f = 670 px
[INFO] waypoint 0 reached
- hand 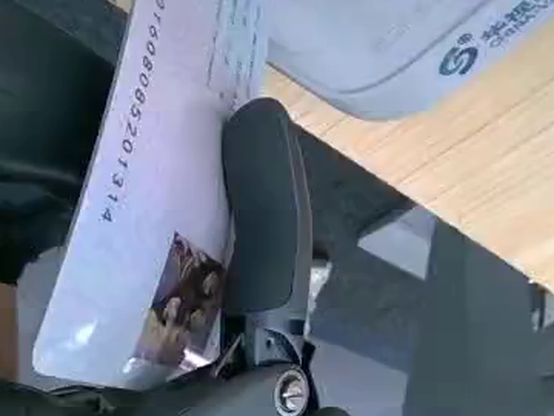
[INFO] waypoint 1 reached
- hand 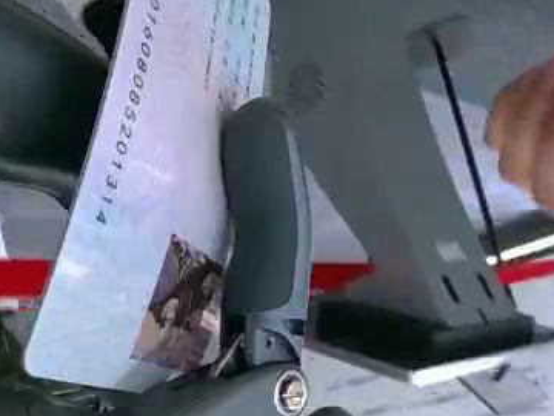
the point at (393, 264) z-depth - 1.07 m.
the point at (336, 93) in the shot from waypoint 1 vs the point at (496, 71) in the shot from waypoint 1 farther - The point at (496, 71) in the shot from waypoint 1.
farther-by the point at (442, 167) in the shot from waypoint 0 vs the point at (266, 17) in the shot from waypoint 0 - 0.09 m.
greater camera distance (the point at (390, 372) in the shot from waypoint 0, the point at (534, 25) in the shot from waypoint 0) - The point at (390, 372) in the shot from waypoint 0.
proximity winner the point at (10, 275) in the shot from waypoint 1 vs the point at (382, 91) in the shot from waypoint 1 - The point at (10, 275) in the shot from waypoint 1.
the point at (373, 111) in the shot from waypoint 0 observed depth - 0.18 m.
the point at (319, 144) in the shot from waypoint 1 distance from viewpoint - 1.19 m.
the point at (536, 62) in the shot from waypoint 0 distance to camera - 0.20 m.
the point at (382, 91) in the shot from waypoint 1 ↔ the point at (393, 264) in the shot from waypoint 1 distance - 0.32 m.
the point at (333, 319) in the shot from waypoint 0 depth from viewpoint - 1.76 m.
